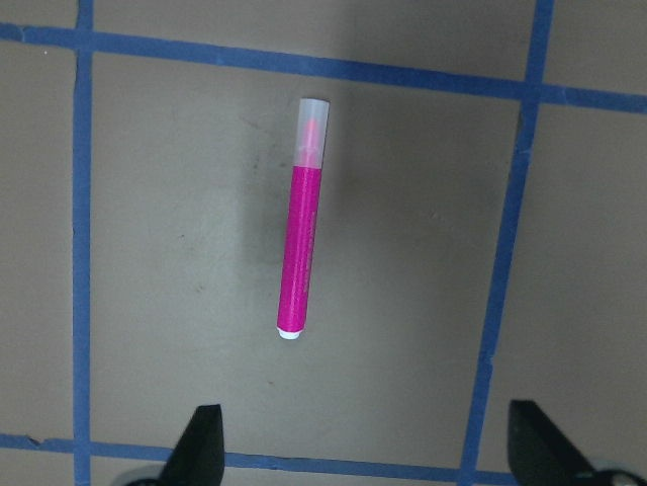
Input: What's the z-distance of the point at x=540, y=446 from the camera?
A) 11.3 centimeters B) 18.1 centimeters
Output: A) 11.3 centimeters
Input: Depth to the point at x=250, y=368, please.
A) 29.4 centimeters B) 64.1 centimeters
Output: A) 29.4 centimeters
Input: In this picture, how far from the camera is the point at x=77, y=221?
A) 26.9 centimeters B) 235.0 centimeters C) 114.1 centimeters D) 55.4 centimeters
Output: A) 26.9 centimeters
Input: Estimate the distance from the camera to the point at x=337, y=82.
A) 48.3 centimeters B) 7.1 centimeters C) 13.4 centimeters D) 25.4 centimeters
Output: D) 25.4 centimeters
